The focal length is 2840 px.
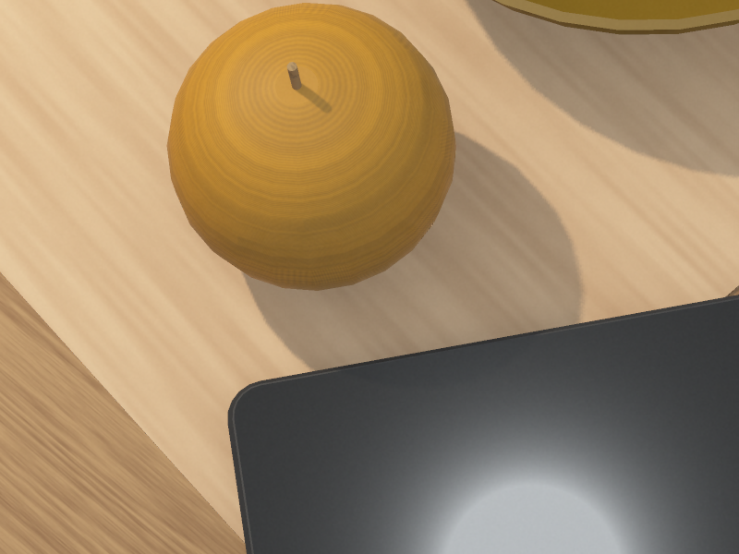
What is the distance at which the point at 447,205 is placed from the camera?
76.8cm

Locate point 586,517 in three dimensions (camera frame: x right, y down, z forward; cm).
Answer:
(5.5, 6.1, 72.0)

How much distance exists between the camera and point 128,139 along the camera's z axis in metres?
0.785

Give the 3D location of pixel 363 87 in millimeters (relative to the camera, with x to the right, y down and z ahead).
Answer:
(-2, -47, 709)

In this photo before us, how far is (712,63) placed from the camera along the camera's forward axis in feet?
2.551

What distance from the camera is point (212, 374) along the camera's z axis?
0.754 metres

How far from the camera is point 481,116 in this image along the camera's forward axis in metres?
0.777

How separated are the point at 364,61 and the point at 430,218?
4.6 centimetres

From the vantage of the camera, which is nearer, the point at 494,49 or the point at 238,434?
the point at 238,434

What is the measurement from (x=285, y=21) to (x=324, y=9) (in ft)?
0.039

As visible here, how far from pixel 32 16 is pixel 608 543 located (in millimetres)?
227

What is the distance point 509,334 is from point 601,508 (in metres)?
0.057

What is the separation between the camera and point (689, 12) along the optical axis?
0.759 meters

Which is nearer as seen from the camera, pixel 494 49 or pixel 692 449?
pixel 692 449

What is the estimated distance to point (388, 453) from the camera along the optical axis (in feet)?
2.401

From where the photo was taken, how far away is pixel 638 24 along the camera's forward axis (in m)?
0.732

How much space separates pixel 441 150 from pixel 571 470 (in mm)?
88

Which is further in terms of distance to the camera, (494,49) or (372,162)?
(494,49)

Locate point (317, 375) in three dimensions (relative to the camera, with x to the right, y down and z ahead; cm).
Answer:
(-1.4, 2.6, 74.2)

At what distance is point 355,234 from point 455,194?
63mm

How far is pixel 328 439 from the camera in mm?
735
